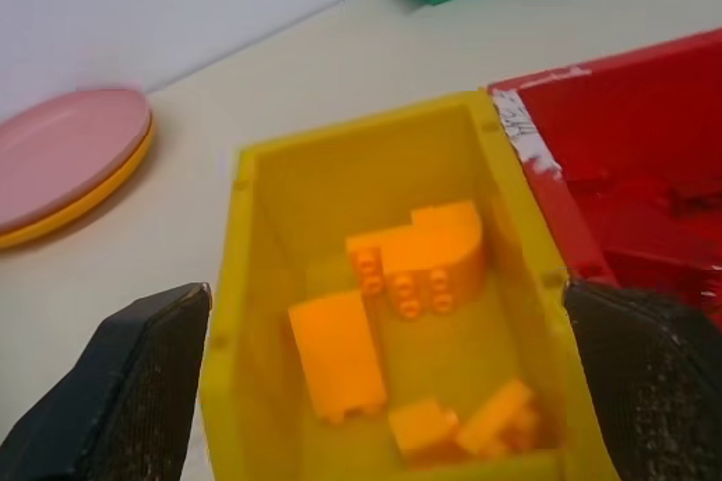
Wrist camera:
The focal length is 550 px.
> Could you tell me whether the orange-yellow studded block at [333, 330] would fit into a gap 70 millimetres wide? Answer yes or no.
Yes.
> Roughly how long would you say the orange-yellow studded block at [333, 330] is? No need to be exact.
~47 millimetres.
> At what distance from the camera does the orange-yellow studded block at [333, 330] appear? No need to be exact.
~224 millimetres.
